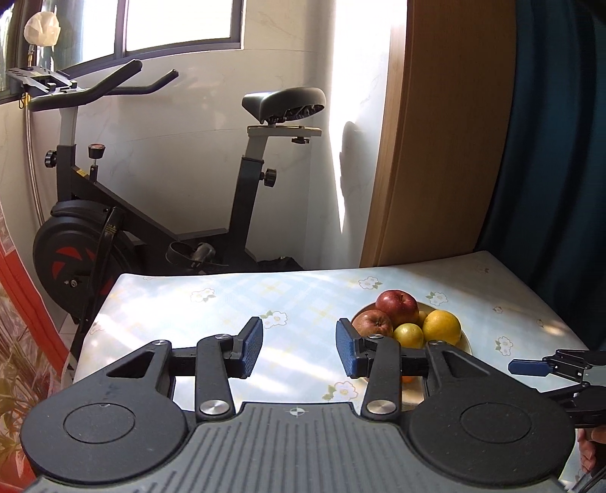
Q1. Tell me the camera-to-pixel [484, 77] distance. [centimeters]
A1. around 39.5 cm

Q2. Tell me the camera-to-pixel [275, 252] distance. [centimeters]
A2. around 125.6 cm

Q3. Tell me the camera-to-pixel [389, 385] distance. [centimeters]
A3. around 6.9 cm

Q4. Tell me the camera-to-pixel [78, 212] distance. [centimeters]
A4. around 66.7 cm

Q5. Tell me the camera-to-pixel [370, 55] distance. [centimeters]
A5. around 49.1 cm

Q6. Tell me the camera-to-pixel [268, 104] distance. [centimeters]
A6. around 56.9 cm

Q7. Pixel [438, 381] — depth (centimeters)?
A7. around 6.6 cm

